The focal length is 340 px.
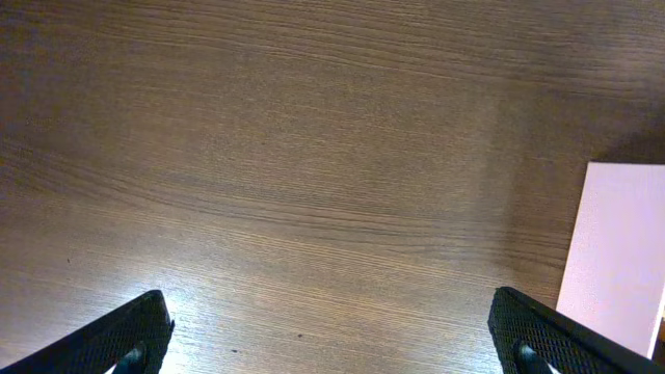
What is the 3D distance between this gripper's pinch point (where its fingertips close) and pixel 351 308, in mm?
262

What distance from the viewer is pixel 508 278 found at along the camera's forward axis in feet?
1.053

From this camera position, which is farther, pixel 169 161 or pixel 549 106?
pixel 169 161

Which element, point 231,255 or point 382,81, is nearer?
point 382,81

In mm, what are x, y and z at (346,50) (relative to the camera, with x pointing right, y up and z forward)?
(12, 130, 317)

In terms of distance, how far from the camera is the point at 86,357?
0.212 feet

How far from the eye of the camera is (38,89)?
0.356m

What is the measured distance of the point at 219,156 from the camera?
341 millimetres

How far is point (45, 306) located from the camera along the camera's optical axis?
0.381 metres

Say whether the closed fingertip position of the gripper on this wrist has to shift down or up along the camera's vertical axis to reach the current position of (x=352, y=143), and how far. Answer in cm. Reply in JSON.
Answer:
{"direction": "up", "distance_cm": 7.6}

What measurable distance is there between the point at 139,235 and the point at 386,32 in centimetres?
32.5

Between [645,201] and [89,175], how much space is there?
0.496 metres

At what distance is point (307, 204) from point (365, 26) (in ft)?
0.581

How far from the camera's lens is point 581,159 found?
303mm

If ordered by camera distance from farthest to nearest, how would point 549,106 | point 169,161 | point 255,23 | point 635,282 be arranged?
point 169,161 → point 255,23 → point 549,106 → point 635,282

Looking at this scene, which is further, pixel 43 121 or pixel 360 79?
pixel 43 121

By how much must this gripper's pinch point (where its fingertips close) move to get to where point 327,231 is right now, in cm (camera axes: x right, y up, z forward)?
(-0.5, -0.9, 24.1)

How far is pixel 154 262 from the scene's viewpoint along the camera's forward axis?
360 millimetres

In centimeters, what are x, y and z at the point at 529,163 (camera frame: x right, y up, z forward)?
(18.0, 2.3, 30.9)

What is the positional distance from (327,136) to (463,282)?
0.193 meters

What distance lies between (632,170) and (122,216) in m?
0.465

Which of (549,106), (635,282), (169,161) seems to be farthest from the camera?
(169,161)

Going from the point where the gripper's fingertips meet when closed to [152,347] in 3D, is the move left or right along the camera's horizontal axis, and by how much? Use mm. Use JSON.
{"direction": "left", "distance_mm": 46}

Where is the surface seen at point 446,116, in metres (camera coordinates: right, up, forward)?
(0.104, 0.066, 0.313)

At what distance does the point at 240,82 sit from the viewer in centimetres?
33.1

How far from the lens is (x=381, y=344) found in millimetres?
341

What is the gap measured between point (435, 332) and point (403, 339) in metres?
0.032
